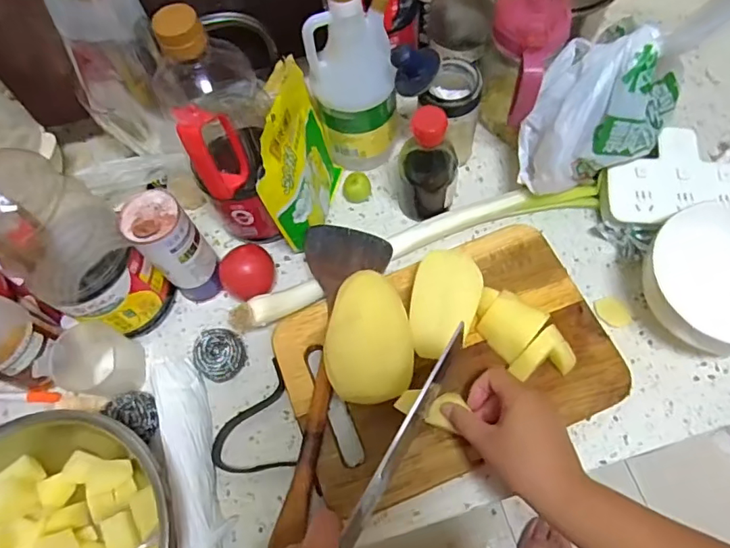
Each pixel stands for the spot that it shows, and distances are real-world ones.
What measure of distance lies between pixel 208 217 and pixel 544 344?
399mm

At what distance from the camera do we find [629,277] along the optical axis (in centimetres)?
53.9

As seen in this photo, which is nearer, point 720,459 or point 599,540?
point 599,540

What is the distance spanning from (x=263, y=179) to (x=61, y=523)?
0.347 m

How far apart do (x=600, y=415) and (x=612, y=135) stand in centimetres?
26.8

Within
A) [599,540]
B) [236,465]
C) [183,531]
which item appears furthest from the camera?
[236,465]

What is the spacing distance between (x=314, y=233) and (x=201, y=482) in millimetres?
257

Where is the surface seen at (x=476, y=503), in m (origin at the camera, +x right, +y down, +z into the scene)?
(0.100, 0.205, 0.462)

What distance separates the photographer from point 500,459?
1.273 ft

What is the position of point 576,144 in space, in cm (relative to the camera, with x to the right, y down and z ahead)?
(20.7, -12.7, 50.6)

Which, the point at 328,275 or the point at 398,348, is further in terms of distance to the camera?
the point at 328,275

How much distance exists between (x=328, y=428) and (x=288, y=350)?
8.6 centimetres

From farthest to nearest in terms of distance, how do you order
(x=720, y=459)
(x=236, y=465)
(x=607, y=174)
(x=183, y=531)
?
(x=720, y=459) > (x=607, y=174) > (x=236, y=465) > (x=183, y=531)

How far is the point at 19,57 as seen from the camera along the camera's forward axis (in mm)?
535

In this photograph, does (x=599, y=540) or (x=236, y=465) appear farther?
(x=236, y=465)

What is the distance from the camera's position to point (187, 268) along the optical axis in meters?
0.492

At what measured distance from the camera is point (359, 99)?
1.716 ft

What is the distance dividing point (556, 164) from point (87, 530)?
55.2 centimetres

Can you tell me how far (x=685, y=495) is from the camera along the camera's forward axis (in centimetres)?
117.8

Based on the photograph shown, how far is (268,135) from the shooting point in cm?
45.6

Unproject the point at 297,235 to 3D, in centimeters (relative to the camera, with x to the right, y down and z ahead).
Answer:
(-7.0, -3.9, 53.3)

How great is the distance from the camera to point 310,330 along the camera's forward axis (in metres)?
0.521

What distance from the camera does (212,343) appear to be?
49.9cm
